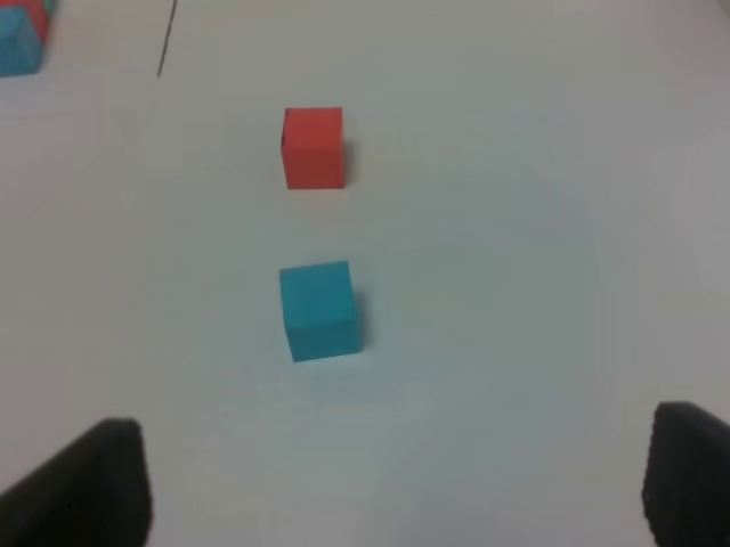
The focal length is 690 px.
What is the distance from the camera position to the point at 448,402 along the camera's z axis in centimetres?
38.1

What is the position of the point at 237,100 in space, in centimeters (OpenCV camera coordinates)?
(-10.2, -13.7, 54.8)

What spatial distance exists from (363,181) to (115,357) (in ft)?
0.658

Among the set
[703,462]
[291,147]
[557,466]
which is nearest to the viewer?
[703,462]

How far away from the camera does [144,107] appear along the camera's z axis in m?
0.546

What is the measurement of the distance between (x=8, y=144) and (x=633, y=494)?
0.484 m

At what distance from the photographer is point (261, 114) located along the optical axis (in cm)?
53.8

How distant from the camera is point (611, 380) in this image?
1.270 feet

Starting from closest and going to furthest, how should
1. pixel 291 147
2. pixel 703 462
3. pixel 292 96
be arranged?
pixel 703 462 < pixel 291 147 < pixel 292 96

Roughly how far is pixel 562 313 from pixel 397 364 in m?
0.104

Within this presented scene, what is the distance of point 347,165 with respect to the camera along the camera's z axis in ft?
1.641

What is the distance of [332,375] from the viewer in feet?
1.294

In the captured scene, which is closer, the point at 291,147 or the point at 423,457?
the point at 423,457

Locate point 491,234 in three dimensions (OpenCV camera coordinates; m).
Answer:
(0.081, -0.026, 0.456)

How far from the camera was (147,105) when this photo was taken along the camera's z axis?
1.798 feet

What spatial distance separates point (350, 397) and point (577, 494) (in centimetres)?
12.7

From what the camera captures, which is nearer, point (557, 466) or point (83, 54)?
point (557, 466)

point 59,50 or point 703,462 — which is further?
point 59,50

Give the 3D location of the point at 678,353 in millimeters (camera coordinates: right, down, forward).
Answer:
(175, 45, 396)

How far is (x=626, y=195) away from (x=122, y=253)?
1.107 feet

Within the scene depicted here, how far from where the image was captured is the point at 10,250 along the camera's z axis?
0.460 m

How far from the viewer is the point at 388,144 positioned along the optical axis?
51.2 centimetres

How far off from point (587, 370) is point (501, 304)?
0.063m
